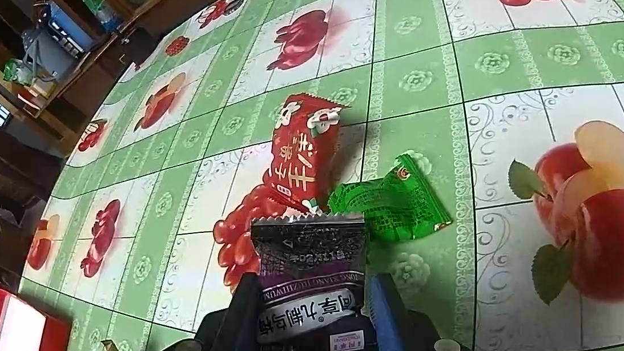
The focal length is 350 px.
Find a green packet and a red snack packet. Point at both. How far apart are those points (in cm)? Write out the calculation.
Green packet: pixel (401, 208), depth ≈ 15.9 cm
Red snack packet: pixel (306, 134), depth ≈ 17.5 cm
Gap in the image plane ≈ 5.7 cm
Depth gap = 17.5 − 15.9 = 1.6 cm
Total distance = √(gap in the image plane² + depth gap²) = √(5.7² + 1.6²) = 5.9 cm
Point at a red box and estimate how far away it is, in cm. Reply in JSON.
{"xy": [43, 335], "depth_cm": 23.6}
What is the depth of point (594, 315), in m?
0.099
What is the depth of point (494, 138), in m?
0.162
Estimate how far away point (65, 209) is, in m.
0.413
